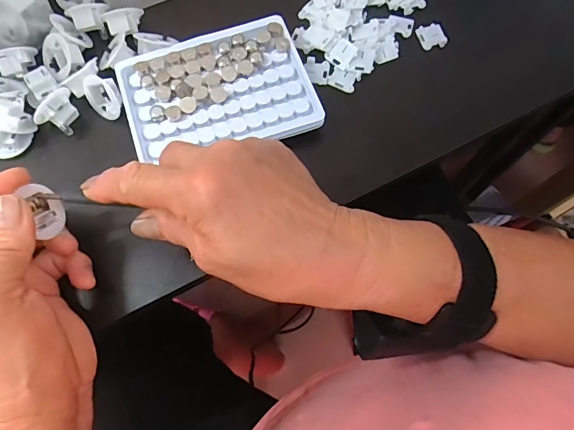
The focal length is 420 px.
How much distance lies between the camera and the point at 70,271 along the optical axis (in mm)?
258

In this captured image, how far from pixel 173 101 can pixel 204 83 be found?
2.5 centimetres

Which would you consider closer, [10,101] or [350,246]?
[350,246]

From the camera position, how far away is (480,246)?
0.780 ft

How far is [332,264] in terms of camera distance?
207mm

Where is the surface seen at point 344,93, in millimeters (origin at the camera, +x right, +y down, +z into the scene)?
(44, -92, 322)

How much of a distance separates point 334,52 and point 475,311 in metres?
0.21

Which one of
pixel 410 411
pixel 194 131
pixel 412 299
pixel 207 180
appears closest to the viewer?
pixel 207 180

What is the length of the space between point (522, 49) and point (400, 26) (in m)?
0.22

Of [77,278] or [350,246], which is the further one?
[77,278]

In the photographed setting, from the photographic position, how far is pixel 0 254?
0.21m

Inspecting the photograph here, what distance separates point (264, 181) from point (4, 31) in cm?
25.1

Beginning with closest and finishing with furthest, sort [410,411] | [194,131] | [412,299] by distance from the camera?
[412,299]
[410,411]
[194,131]

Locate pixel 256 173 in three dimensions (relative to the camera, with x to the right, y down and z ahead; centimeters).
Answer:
(-1.5, -2.0, 20.9)

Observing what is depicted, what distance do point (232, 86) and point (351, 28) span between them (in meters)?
0.11

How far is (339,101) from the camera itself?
32.3cm

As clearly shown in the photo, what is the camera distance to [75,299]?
0.887 ft

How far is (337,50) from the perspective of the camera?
0.33 m

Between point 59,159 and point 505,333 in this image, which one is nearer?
point 505,333

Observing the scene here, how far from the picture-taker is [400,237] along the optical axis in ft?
0.73

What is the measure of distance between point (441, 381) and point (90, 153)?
29.2cm

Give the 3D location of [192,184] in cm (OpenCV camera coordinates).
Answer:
(-4.3, -1.4, 19.5)

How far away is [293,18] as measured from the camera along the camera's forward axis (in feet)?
1.14
